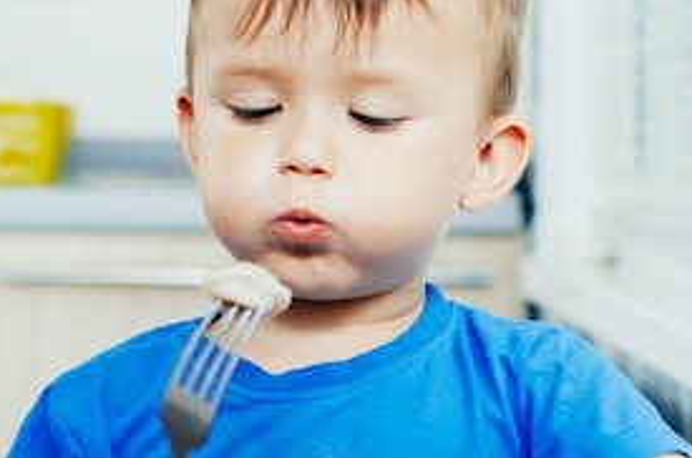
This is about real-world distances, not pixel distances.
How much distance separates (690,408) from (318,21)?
0.86 m

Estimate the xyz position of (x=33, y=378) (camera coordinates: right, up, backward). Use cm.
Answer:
(-46, -22, -290)

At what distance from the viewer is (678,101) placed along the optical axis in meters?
2.25

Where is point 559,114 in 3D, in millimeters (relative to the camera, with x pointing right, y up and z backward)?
(322, 173, -2934)

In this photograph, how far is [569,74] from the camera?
9.57ft

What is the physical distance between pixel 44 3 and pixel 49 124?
35 cm

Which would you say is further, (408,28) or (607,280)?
(607,280)

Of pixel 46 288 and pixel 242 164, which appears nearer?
pixel 242 164

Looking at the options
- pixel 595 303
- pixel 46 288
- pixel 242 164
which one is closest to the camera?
pixel 242 164

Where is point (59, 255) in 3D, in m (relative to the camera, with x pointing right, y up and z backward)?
(-0.42, -0.04, -2.91)

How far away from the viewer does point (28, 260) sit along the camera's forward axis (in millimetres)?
2913

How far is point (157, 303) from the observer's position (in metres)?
2.90

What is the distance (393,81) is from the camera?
112 cm

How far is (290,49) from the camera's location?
1.10 meters

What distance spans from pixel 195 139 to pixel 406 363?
185 mm

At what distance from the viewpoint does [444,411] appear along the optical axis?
1.17 meters

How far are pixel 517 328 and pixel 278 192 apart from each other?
0.70 ft

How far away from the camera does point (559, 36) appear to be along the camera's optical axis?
9.65 feet

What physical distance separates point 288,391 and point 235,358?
24 centimetres

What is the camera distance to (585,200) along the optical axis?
2.79 m

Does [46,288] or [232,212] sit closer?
[232,212]

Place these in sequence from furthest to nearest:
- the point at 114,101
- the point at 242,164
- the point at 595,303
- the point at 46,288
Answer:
the point at 114,101, the point at 46,288, the point at 595,303, the point at 242,164

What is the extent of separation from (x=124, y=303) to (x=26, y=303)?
0.47ft
